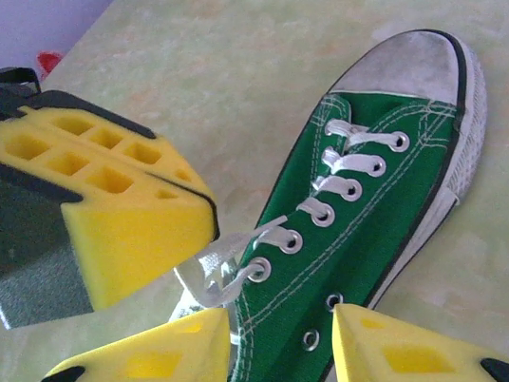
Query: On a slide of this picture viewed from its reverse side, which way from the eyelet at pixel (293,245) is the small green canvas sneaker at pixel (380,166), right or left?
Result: left
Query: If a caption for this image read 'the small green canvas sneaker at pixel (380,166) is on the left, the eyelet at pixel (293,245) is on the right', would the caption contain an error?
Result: yes
